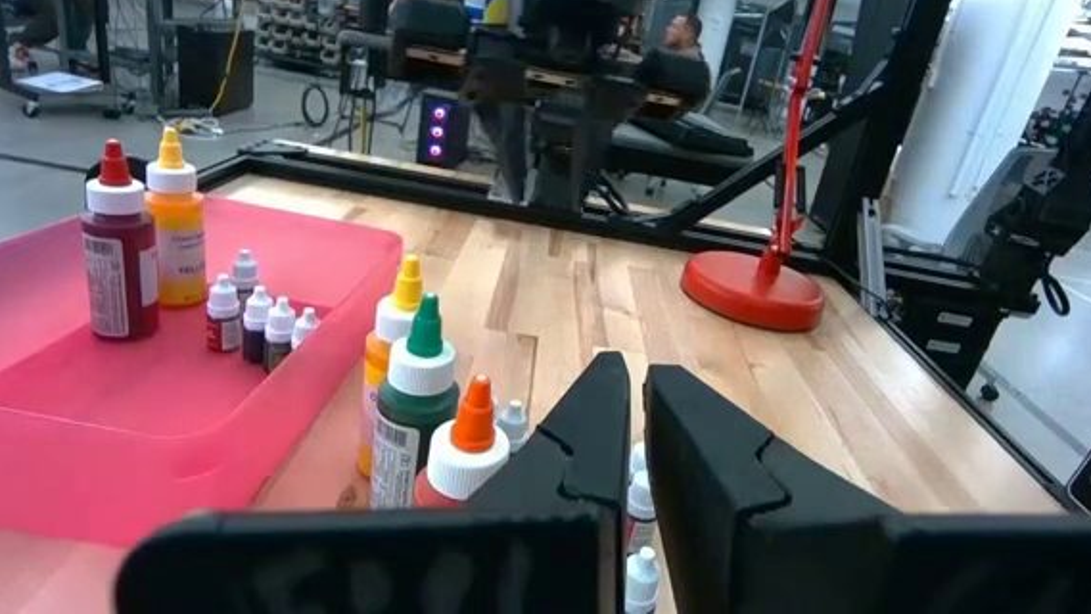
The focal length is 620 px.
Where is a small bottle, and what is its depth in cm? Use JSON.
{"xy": [117, 229], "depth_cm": 36.5}
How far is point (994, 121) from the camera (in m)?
3.325
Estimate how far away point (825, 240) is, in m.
0.777
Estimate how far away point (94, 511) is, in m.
0.257
